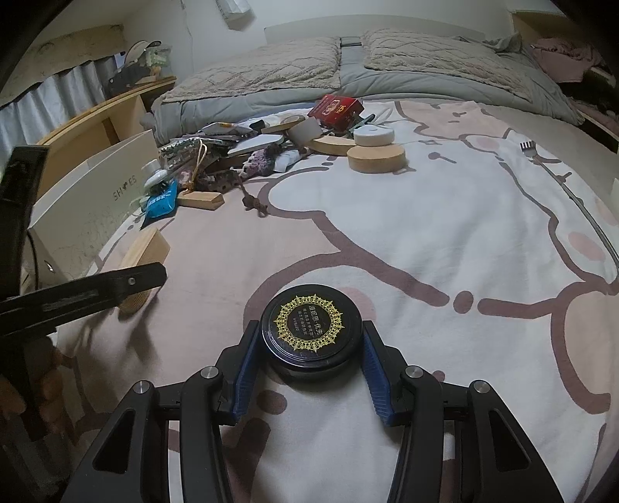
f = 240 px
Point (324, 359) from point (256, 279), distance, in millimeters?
~75 mm

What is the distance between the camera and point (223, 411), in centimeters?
~6.1 cm

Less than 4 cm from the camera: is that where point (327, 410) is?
nope

